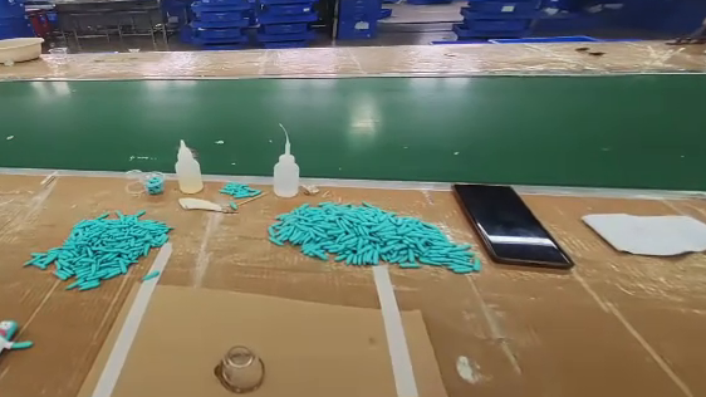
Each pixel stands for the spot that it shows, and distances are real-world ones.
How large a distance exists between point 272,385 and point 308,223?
0.226 m

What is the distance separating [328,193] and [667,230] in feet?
1.294

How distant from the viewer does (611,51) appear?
1.422 meters

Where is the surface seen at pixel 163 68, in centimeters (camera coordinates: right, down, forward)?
(-59.0, -54.4, 111.1)

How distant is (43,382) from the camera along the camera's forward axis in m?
0.333

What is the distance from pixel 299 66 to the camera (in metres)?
1.157

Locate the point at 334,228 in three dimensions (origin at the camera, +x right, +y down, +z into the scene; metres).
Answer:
(-0.025, 0.049, 0.531)

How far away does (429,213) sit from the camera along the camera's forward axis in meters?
0.607

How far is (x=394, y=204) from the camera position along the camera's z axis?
612 millimetres

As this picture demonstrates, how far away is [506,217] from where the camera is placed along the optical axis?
0.615 meters

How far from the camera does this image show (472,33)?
4.224 m

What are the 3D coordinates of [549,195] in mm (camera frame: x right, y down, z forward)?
(260, -16, 685)

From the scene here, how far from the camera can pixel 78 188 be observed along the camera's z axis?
21.49 inches

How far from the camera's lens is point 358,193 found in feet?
2.040
